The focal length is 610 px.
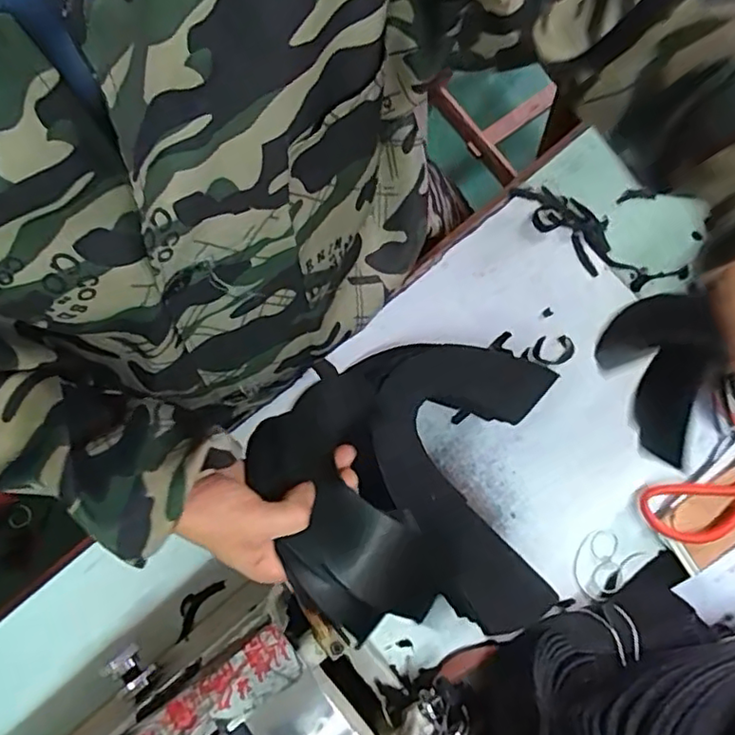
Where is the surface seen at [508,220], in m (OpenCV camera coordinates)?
(0.143, -0.149, 0.616)

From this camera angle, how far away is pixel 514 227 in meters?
0.615

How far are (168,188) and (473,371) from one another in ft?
1.173

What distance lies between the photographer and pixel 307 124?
300mm

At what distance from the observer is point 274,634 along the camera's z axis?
0.417 meters

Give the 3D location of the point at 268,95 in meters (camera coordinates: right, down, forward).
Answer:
(-0.044, -0.119, 0.266)

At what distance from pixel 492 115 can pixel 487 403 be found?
117.0 centimetres

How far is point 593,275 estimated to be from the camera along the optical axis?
60.8cm

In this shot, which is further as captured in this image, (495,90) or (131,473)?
(495,90)

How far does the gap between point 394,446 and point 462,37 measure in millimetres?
315

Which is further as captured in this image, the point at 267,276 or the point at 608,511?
the point at 608,511

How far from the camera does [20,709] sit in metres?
0.533

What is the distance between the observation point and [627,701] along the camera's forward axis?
43.6 cm

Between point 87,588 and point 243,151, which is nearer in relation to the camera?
point 243,151

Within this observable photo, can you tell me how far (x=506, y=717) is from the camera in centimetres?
49.0

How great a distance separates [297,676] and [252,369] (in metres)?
0.212

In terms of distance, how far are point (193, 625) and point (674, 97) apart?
535 mm

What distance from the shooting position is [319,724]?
407 millimetres

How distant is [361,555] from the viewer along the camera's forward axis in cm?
37.9

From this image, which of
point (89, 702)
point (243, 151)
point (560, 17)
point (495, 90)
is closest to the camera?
point (243, 151)

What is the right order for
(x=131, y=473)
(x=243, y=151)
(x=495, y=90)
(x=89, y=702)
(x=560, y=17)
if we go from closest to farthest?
1. (x=243, y=151)
2. (x=560, y=17)
3. (x=131, y=473)
4. (x=89, y=702)
5. (x=495, y=90)

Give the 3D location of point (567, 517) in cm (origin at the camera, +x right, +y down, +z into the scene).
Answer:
(18.9, 14.1, 57.2)

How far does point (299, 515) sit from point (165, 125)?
221mm
